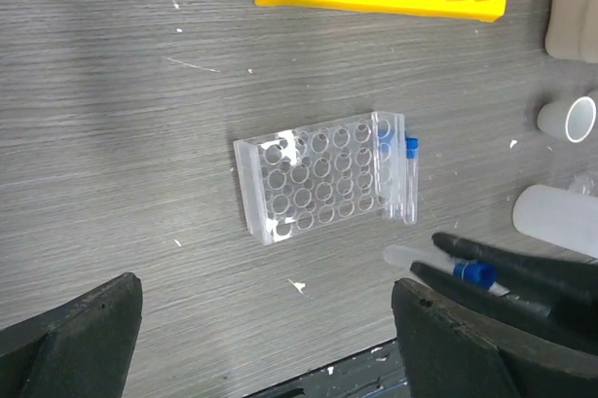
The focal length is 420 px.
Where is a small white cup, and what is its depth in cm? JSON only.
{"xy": [566, 118], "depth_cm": 41.4}
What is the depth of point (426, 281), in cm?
21.1
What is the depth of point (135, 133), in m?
0.285
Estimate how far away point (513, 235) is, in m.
0.495
